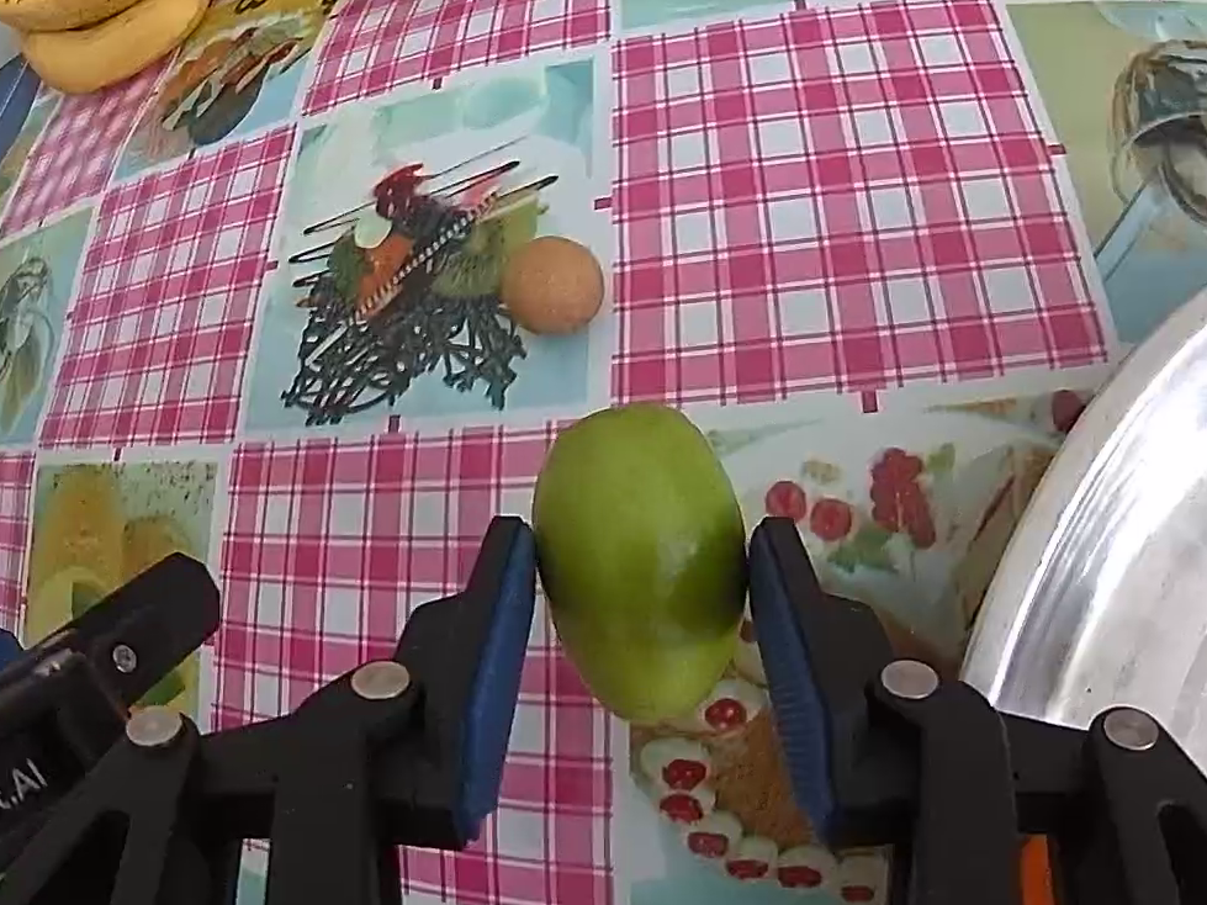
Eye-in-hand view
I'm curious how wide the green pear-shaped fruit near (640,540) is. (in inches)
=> 1.2
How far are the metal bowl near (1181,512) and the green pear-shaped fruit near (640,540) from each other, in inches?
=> 5.0
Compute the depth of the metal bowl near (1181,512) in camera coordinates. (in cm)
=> 13.6
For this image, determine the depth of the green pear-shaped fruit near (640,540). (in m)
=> 0.103
